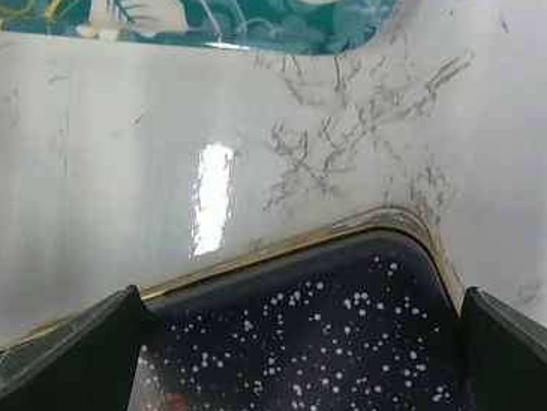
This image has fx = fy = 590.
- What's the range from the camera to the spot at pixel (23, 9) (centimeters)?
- About 22.0 centimeters from the camera.
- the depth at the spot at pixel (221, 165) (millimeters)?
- It's roughly 212 millimeters from the lens.
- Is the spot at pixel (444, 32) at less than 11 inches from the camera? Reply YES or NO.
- YES.
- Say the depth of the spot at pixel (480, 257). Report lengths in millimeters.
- The camera is 194 millimeters from the spot at pixel (480, 257).
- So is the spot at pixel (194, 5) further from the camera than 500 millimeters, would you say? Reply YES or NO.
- NO.
